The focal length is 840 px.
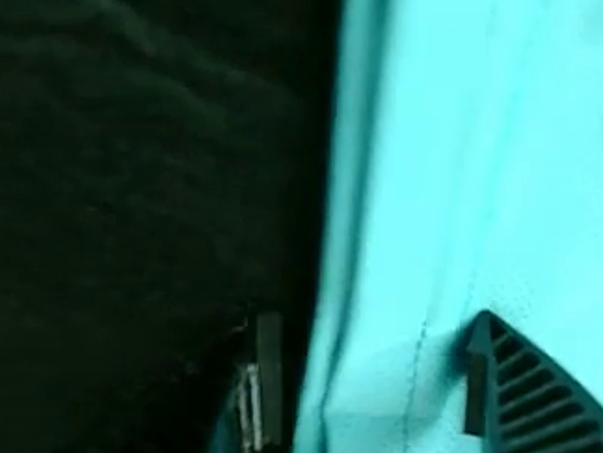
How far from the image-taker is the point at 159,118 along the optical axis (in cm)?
13.4

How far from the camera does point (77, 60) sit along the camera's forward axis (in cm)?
13.1

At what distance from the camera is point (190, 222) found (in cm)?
14.0

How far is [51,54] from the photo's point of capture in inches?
5.12

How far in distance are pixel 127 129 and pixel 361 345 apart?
0.167ft

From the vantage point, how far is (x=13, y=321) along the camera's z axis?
146 mm

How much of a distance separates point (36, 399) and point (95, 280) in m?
0.026

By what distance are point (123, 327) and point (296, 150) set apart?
4.3 cm

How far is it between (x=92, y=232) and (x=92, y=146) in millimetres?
14

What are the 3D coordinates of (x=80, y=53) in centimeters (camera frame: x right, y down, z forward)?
(-3.3, -2.6, 13.0)

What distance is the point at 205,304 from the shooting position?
14.6 centimetres

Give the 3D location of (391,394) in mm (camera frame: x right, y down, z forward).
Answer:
(15, 28, 141)

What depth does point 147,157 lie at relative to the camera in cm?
13.6

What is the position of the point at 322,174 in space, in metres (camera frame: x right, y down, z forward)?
(0.003, -0.008, 0.138)

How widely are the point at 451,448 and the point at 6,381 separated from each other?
0.077 m

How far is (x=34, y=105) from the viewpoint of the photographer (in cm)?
13.3

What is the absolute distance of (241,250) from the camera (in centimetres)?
14.2
